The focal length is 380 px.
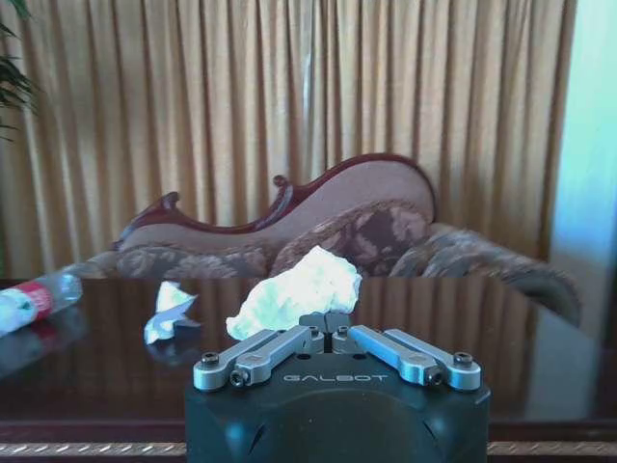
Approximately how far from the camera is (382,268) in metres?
1.67

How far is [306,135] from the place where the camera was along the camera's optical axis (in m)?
2.40

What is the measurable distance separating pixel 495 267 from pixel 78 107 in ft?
8.25

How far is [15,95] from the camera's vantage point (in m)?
1.98

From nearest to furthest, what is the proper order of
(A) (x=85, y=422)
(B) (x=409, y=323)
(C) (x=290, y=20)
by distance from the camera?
(A) (x=85, y=422) → (B) (x=409, y=323) → (C) (x=290, y=20)

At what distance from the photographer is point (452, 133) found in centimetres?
243.3

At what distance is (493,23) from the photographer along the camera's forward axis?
2.32 meters

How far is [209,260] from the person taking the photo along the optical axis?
1.75 metres

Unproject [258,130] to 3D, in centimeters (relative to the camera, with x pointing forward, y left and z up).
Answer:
(239.5, 28.9, 65.6)

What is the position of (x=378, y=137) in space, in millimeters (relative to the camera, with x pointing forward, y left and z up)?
(2440, -479, 625)

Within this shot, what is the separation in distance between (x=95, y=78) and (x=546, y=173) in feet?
9.63

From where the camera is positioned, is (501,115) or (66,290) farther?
(501,115)

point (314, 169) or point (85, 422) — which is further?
point (314, 169)

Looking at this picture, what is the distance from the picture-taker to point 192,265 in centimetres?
172.3

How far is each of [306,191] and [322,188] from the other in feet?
0.29

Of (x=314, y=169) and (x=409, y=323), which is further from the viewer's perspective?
(x=314, y=169)

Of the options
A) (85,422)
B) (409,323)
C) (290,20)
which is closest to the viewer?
(85,422)

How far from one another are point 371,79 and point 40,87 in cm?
207.3

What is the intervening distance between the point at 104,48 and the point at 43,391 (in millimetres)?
2480

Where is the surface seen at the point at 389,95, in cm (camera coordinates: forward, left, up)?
(240.1, -54.6, 88.1)

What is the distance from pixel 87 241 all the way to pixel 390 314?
249.7 centimetres

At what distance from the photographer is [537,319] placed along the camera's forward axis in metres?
0.58

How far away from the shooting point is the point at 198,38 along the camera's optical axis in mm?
2289
